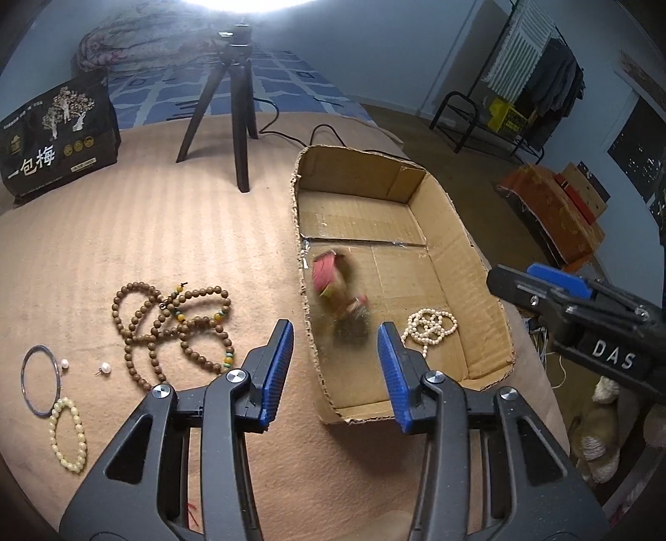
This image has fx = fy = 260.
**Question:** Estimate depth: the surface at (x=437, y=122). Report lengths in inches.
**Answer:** 68.1

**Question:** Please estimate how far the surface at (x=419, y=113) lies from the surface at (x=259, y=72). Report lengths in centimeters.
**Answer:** 155.7

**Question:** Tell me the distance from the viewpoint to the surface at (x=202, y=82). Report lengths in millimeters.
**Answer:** 514

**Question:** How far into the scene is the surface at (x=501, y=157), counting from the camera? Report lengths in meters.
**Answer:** 1.896

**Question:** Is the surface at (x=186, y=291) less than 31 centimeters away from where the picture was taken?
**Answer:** yep

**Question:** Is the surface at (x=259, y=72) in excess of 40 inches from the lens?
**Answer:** nope

